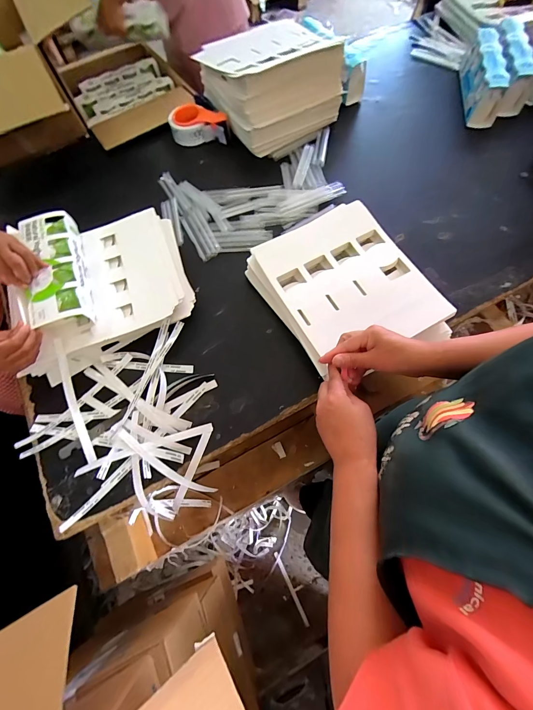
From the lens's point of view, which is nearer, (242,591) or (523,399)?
(523,399)

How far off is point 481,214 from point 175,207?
0.741m

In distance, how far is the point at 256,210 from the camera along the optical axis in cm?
73.7

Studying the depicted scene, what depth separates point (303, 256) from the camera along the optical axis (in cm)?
66.3

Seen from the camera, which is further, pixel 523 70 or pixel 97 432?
pixel 523 70

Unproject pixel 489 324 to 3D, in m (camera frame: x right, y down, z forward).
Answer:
(0.491, -0.067, 0.670)

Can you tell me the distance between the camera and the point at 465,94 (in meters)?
0.843

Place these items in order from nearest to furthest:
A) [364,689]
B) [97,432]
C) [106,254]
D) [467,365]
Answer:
[364,689] < [467,365] < [97,432] < [106,254]

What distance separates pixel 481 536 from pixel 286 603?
1258 mm

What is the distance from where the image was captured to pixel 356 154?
0.844 meters

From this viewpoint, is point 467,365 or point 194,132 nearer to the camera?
point 467,365

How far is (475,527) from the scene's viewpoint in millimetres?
186

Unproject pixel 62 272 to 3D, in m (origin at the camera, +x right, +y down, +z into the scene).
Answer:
(-0.391, -0.159, 0.583)

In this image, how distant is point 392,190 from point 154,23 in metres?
0.886

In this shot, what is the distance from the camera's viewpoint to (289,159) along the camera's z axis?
0.813 m

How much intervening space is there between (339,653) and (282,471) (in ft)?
1.318

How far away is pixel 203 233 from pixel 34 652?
747mm

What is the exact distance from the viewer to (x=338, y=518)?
32.5 centimetres

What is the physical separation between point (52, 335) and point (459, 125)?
3.717 ft

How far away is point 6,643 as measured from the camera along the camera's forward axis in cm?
36.7

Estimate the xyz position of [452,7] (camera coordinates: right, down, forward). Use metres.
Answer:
(0.576, -1.079, 0.945)

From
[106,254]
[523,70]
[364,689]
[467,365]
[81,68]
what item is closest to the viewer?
[364,689]

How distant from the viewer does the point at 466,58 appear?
2.923 ft
